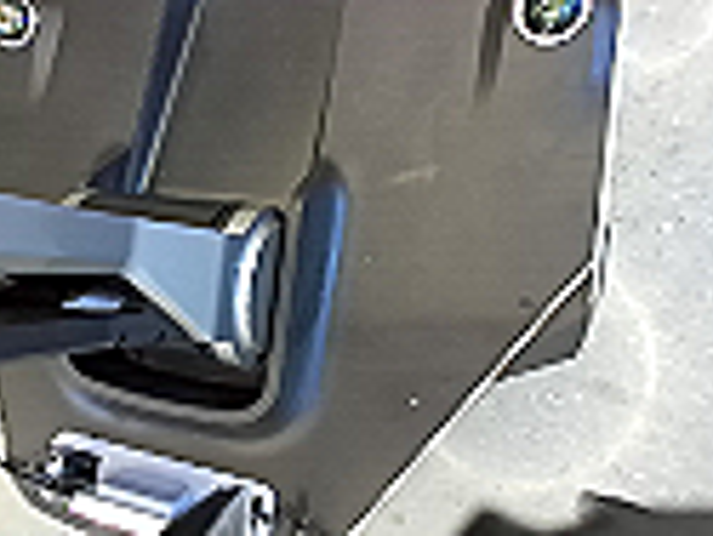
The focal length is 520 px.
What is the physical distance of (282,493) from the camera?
395 mm

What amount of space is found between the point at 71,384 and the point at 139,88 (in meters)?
0.290

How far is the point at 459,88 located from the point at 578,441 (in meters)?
0.472

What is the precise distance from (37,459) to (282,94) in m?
0.416

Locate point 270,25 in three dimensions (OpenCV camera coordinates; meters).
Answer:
(-0.086, -0.245, 0.517)

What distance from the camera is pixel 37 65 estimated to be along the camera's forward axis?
1.742ft

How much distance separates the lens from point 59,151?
0.508m

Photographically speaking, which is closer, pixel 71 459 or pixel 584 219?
pixel 584 219

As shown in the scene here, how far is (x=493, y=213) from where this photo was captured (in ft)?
1.295

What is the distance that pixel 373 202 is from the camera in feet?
1.357

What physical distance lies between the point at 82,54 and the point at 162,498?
1.442ft

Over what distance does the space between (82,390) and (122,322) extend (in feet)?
0.747

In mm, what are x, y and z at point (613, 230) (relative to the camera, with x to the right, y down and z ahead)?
(314, -46, 641)

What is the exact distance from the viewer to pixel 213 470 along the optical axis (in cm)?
41.4

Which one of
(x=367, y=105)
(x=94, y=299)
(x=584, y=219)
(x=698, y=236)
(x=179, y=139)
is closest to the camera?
(x=94, y=299)

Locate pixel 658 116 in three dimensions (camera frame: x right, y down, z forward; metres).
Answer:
(0.365, -0.183, 0.632)

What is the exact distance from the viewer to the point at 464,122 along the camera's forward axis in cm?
41.1

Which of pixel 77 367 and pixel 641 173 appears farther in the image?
pixel 641 173

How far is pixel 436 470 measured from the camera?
0.694 meters

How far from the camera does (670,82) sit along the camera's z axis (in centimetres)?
63.0

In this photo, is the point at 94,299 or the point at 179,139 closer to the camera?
the point at 94,299

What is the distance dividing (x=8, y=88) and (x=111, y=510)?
0.444m

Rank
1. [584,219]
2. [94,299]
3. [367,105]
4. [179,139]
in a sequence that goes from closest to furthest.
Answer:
[94,299] → [584,219] → [367,105] → [179,139]
